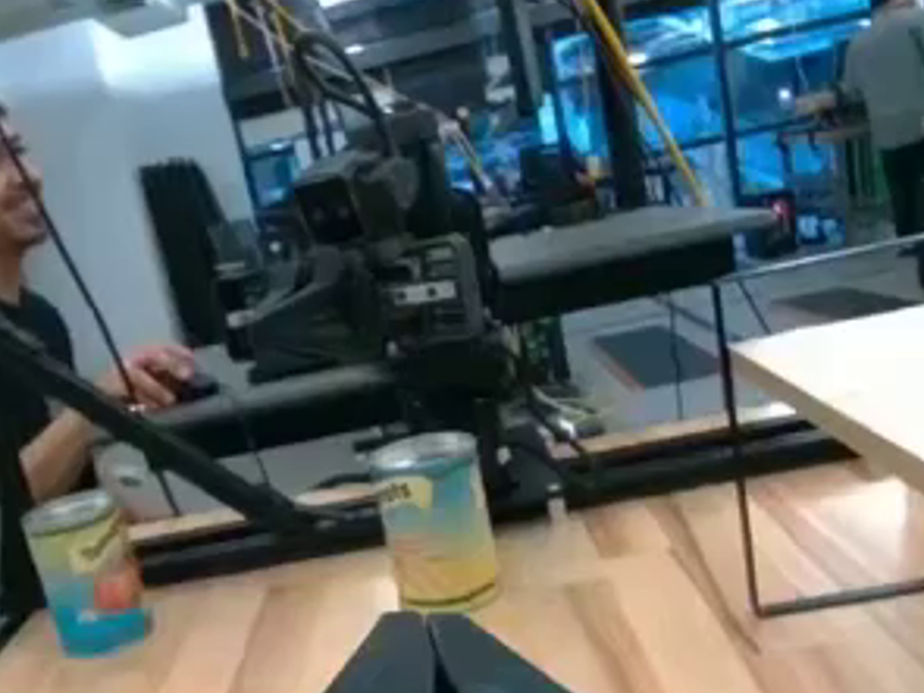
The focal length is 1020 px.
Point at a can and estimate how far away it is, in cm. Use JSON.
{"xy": [440, 544], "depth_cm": 61.1}
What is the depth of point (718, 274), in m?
1.081
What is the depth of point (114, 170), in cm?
485.4
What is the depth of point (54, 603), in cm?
68.1
